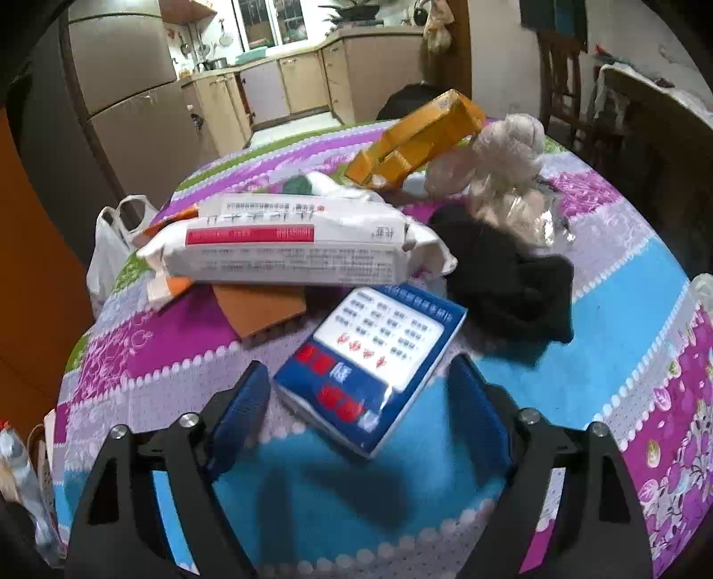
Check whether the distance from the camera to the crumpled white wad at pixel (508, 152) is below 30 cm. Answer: Yes.
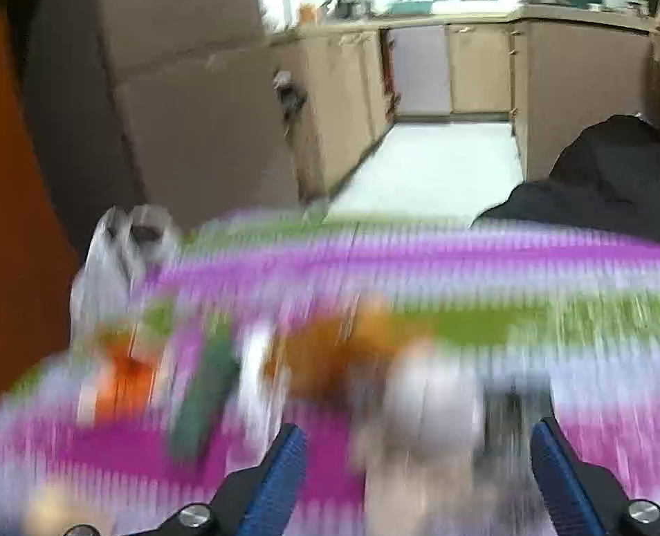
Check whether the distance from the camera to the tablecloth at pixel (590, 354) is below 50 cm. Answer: Yes.
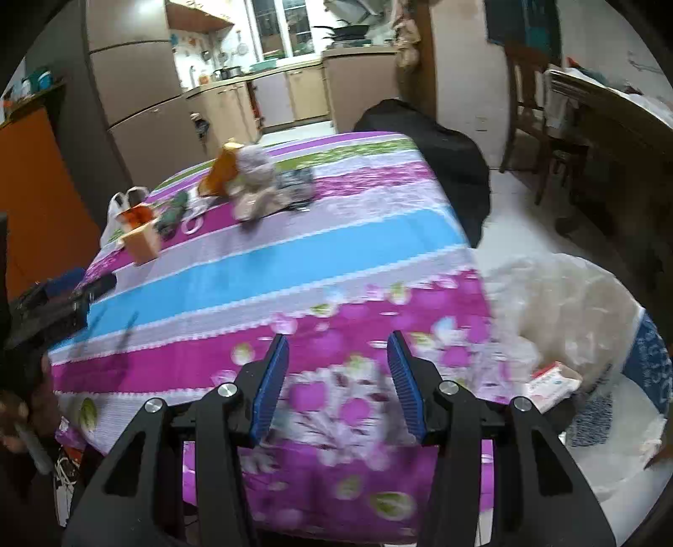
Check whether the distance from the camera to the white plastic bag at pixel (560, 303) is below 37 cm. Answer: Yes.
